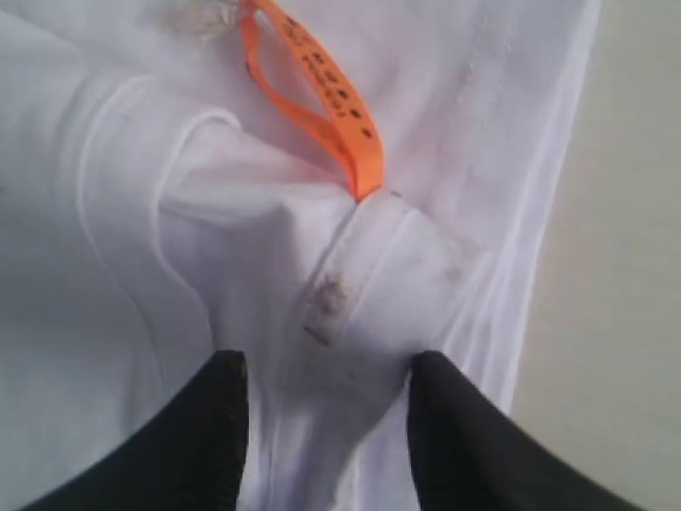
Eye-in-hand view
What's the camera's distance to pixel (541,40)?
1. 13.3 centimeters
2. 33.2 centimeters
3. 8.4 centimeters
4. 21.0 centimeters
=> 1. 13.3 centimeters
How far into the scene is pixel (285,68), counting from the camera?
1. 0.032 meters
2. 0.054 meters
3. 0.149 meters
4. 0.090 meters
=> 3. 0.149 meters
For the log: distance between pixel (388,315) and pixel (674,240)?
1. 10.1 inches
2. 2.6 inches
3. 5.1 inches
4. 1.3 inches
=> 2. 2.6 inches
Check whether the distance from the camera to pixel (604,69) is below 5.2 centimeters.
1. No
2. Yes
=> 1. No
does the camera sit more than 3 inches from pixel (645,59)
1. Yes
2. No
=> 1. Yes
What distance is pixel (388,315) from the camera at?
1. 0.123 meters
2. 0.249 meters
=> 1. 0.123 meters
